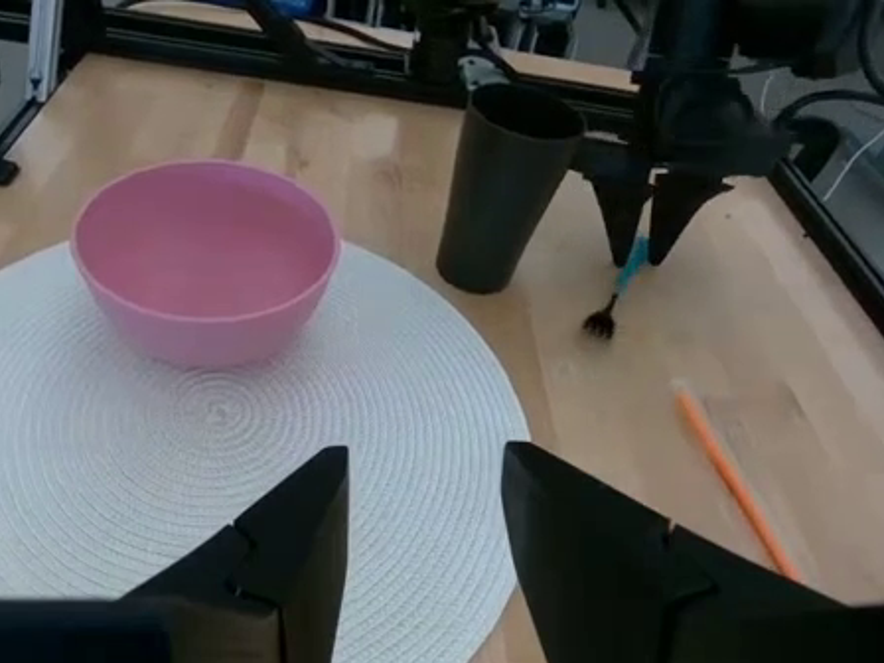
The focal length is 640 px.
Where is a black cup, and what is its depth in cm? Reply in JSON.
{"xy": [527, 119], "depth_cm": 43.3}
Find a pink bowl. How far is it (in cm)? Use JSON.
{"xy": [208, 243], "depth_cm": 42.5}
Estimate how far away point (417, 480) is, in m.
0.35
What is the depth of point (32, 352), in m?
0.37
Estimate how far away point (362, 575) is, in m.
0.31
